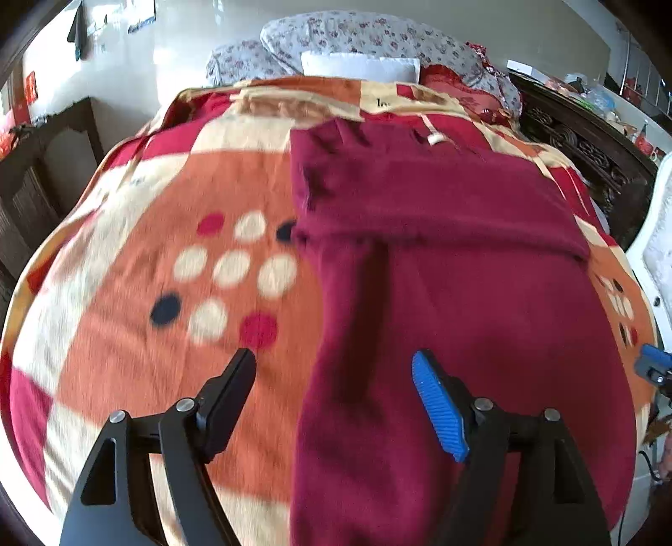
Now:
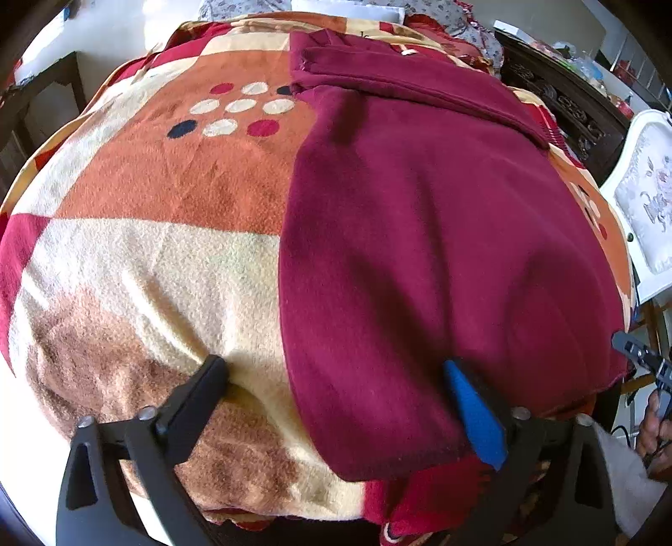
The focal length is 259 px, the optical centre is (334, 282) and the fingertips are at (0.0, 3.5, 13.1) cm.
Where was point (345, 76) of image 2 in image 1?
[361, 224]
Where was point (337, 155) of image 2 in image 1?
[347, 423]
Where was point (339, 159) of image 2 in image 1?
[350, 430]
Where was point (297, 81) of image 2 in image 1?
[299, 231]
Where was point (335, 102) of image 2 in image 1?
[348, 292]
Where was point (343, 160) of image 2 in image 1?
[354, 429]
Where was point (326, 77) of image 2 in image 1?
[336, 228]
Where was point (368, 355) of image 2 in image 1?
out of view
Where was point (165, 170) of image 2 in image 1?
[155, 388]
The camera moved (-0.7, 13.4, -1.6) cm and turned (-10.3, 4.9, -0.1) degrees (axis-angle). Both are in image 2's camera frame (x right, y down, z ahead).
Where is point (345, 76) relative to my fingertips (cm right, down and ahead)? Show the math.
Match in image 1: (361, 224)
Lens distortion: too large to triangulate
Estimated depth ≈ 21.1 cm
Right of the camera ≈ 1.2 cm
Down from the camera ≈ -22.1 cm
Offset = (right, down, depth) − fingertips = (1.2, -22.1, 21.1) − (0.0, 3.5, 13.1) = (1.2, -25.6, 8.0) cm
Between the fingers? no
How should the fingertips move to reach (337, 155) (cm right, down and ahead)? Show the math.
Match in image 1: (347, 423)
Lens distortion: too large to triangulate
Estimated depth ≈ 15.3 cm
Right of the camera ≈ 0.2 cm
Down from the camera ≈ -8.3 cm
Offset = (right, down, depth) − fingertips = (0.2, -8.3, 15.3) − (0.0, 3.5, 13.1) = (0.2, -11.8, 2.2) cm
Between the fingers? no
